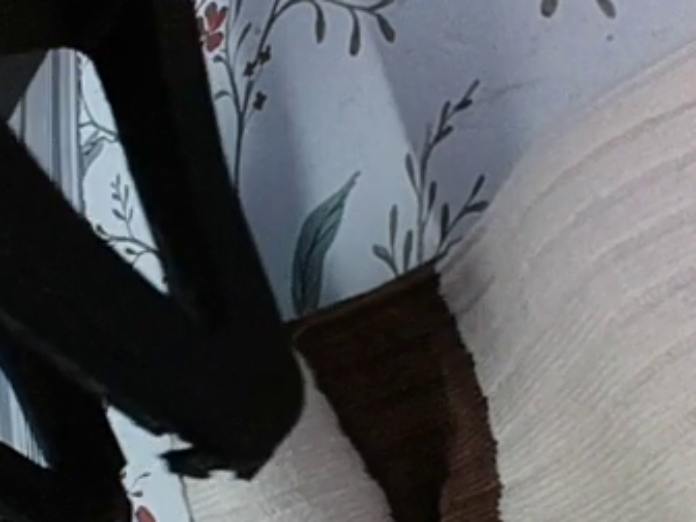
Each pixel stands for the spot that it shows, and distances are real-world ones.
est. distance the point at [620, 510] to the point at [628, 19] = 68 millimetres
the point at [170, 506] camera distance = 146 millimetres
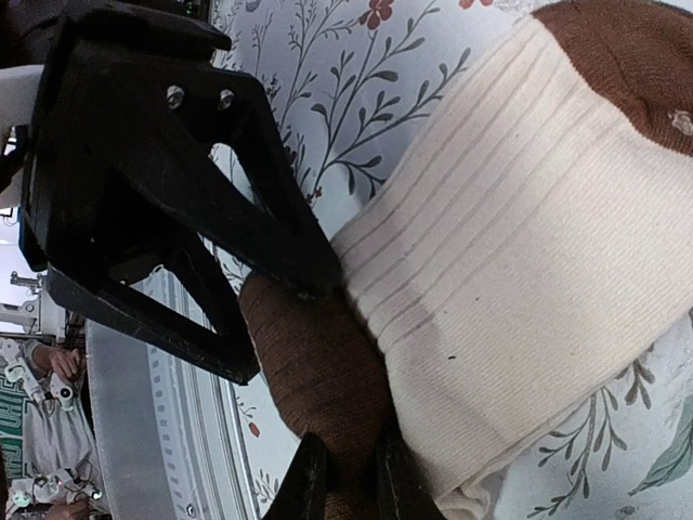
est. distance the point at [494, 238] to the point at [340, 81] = 93 millimetres
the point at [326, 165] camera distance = 138 millimetres
